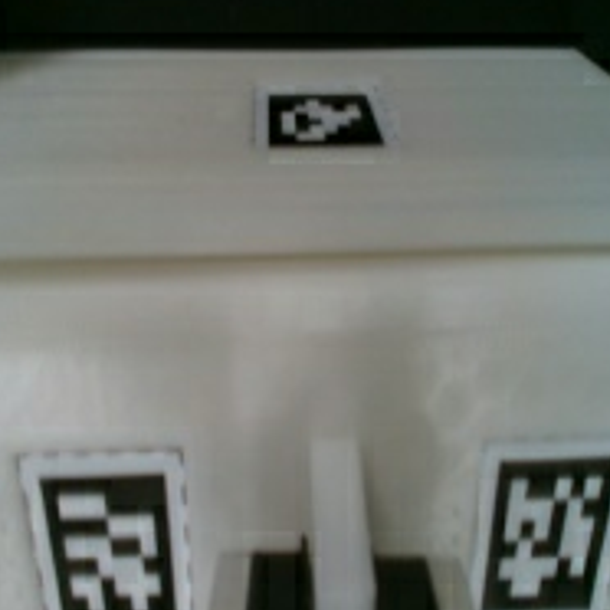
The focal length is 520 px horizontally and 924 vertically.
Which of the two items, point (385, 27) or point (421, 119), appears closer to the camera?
point (421, 119)

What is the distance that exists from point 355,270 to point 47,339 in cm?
4.3

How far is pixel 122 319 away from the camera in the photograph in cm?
7.1

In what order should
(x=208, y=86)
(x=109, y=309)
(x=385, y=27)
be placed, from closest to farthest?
1. (x=109, y=309)
2. (x=208, y=86)
3. (x=385, y=27)

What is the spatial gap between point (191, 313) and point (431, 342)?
35 mm

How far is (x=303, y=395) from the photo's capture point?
77mm

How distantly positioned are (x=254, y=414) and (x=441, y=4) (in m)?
0.08

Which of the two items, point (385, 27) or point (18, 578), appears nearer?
point (18, 578)

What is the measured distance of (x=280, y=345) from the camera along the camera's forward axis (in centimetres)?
7.5

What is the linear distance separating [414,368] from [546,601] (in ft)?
0.13

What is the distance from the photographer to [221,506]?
0.07 metres

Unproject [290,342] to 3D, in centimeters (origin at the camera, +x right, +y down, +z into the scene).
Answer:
(-0.2, 0.3, 7.5)

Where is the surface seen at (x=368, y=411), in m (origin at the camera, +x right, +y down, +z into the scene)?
(0.010, 0.009, 0.077)

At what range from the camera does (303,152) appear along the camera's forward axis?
0.08 meters

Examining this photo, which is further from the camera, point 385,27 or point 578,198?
point 385,27

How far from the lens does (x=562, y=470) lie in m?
0.08

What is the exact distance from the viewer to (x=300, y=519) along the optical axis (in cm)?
7.3

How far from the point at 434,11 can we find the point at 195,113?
0.206ft

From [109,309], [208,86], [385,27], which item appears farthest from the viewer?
[385,27]

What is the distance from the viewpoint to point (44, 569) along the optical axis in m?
0.08

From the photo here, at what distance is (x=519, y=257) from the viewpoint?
73mm

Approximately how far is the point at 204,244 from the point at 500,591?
0.204ft

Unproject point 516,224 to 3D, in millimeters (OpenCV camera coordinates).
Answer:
(31, -7, 76)
